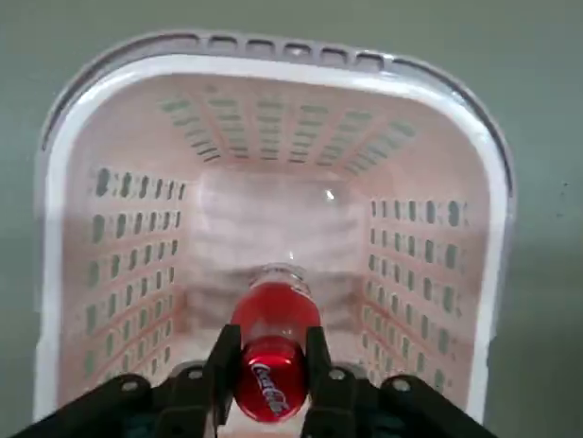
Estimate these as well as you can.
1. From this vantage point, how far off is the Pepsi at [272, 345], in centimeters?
Approximately 13.2 centimeters
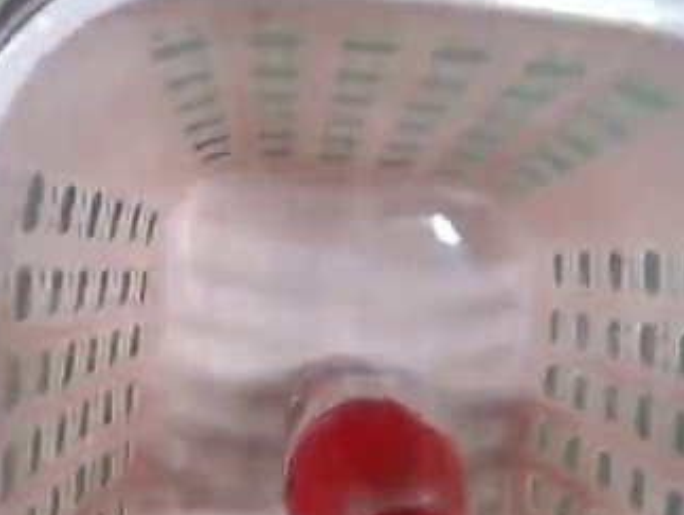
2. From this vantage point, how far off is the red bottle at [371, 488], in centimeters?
Approximately 17.9 centimeters
